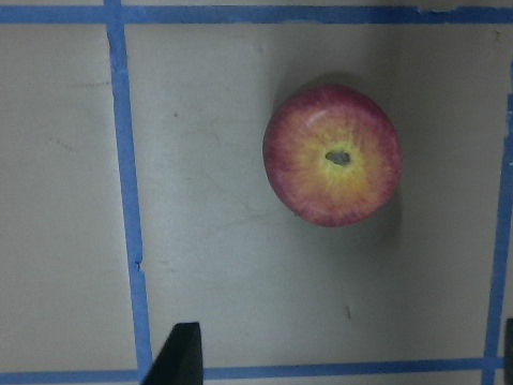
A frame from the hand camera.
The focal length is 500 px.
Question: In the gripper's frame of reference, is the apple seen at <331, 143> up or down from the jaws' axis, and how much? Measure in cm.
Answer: 5.2 centimetres up

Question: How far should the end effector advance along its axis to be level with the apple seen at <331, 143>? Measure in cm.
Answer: 9.1 centimetres

